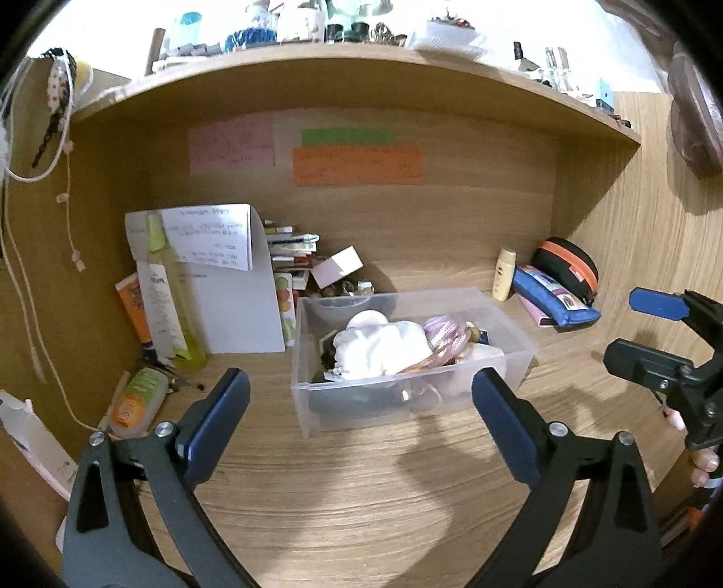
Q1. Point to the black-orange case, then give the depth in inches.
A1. (570,267), 15 inches

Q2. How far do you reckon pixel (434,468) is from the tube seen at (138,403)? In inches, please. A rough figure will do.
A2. Roughly 13 inches

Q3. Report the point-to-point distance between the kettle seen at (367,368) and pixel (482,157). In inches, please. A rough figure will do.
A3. I can't tell, because I don't see any kettle.

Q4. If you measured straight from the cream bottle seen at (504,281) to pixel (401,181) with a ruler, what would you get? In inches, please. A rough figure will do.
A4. Roughly 11 inches

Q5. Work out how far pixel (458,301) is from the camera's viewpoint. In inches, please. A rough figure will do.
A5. Roughly 16 inches

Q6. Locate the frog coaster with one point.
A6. I don't see any frog coaster in this image.

